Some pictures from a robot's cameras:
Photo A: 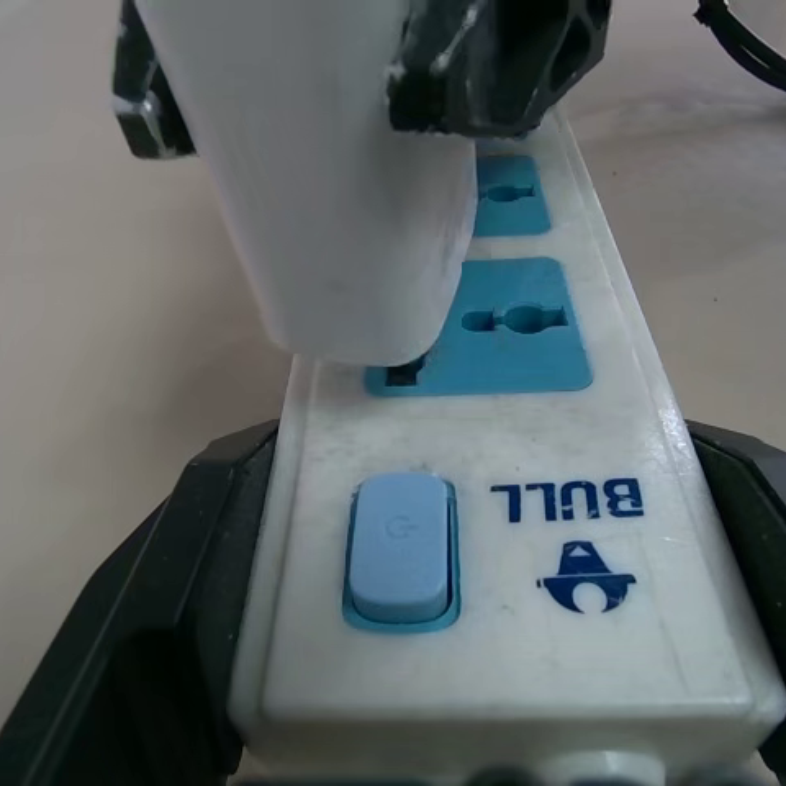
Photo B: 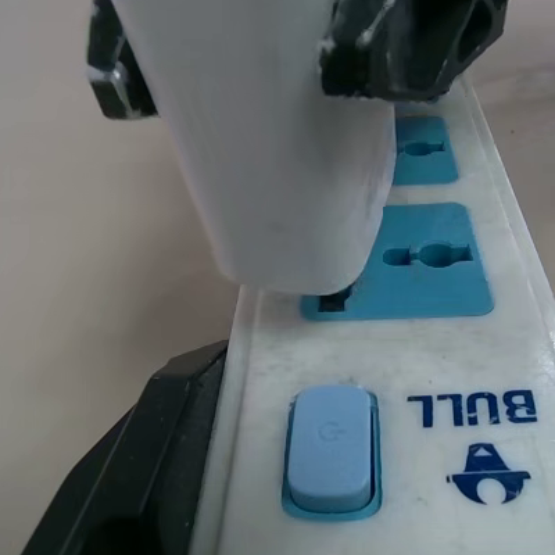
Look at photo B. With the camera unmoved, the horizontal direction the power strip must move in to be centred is left.
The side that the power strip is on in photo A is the right.
